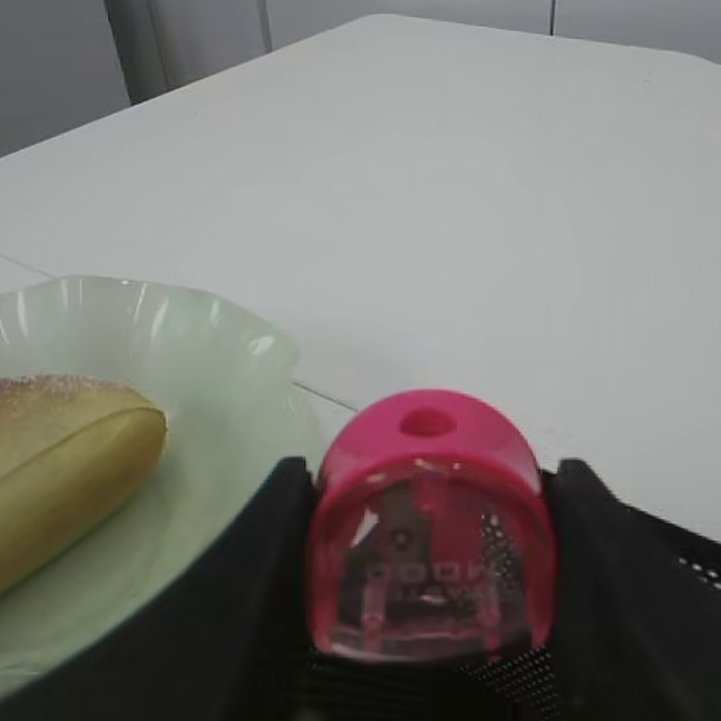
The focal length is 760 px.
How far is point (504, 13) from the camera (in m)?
0.955
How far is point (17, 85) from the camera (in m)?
1.142
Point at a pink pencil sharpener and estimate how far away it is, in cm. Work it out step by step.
Position in the image: (429, 533)
Edge pixels: (431, 389), (431, 661)
Size in pixels = 661 − 389 = 272 px
Real size ≈ 3.8 cm
Depth = focal length × real size ÷ size in pixels = 760 × 3.8 ÷ 272 = 10.6 cm
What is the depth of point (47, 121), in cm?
119.7
